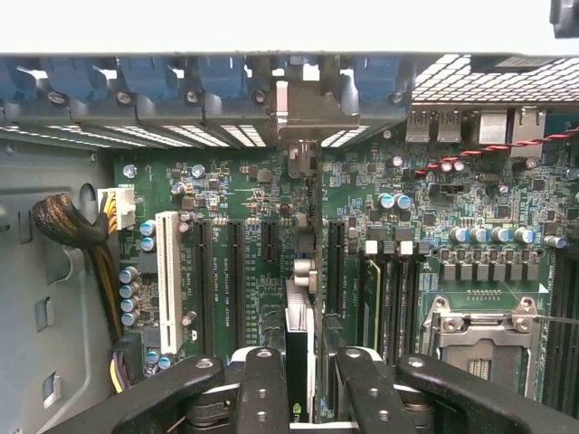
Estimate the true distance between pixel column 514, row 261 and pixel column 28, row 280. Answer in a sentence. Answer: They're about 266mm apart.
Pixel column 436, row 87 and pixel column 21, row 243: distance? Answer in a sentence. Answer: The distance is about 190mm.
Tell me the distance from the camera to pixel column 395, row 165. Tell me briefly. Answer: 203mm from the camera.
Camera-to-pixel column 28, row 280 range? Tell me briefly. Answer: About 156mm from the camera.
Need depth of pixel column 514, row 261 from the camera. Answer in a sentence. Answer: The depth is 222mm.
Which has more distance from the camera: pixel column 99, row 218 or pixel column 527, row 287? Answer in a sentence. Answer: Pixel column 527, row 287 is further away.
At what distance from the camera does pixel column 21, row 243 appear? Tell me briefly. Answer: Depth: 152mm.
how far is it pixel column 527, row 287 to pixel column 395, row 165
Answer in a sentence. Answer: I get 120mm.
